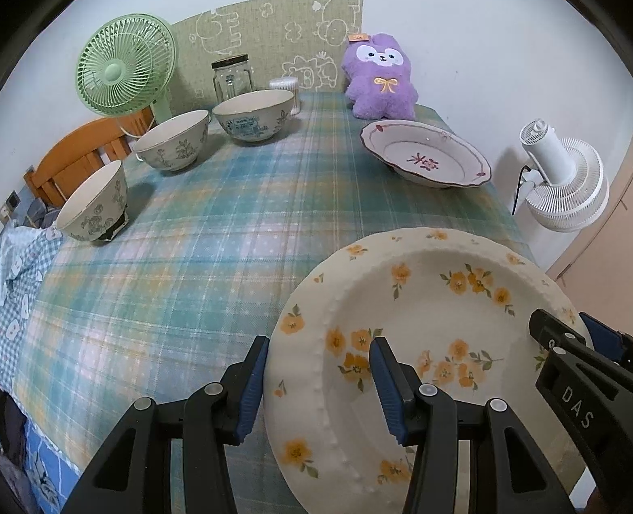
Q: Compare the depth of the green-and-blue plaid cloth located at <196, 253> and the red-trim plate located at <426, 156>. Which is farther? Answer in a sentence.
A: Comparing how far the green-and-blue plaid cloth located at <196, 253> and the red-trim plate located at <426, 156> are from the camera, the farther is the red-trim plate.
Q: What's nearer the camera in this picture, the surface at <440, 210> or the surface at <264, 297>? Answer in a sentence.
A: Out of the surface at <440, 210> and the surface at <264, 297>, closest to the camera is the surface at <264, 297>.
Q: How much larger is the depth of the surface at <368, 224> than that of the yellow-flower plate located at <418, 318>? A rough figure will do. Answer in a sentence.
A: Behind the yellow-flower plate located at <418, 318>, at a greater camera distance, sits the surface at <368, 224>, by 3 in.
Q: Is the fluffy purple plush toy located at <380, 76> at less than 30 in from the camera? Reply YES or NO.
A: YES
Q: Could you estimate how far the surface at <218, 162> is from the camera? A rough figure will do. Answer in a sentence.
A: Along the camera's viewing axis, the surface at <218, 162> is 13 in out.
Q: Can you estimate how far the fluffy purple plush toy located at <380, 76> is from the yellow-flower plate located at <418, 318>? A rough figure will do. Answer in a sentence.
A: From the yellow-flower plate located at <418, 318> to the fluffy purple plush toy located at <380, 76> it is 17 in.
